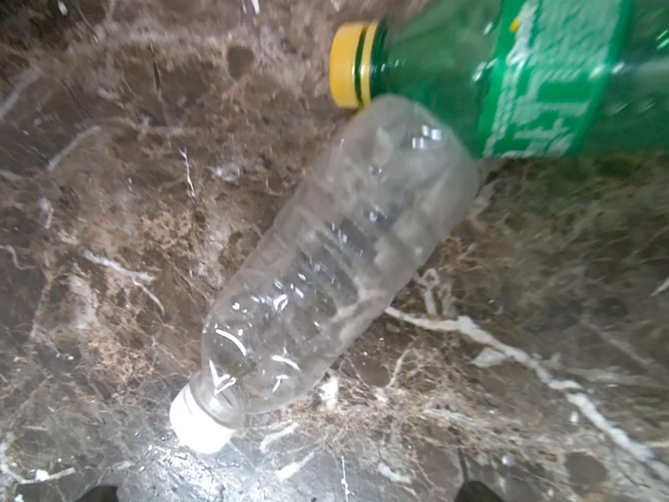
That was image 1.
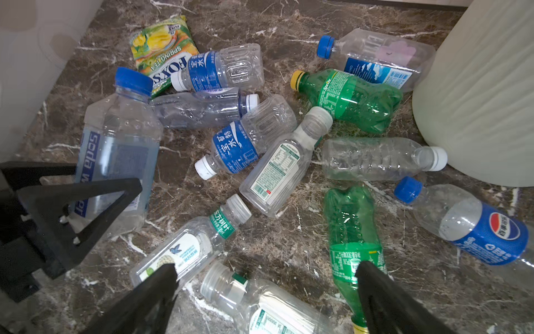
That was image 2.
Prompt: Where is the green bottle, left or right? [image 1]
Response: Right

